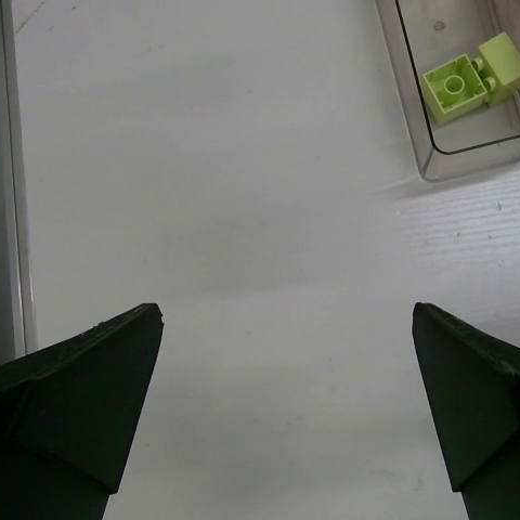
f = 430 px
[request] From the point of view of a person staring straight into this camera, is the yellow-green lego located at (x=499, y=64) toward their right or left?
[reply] Left.
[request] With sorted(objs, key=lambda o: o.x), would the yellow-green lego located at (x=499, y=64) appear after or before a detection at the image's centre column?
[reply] After.
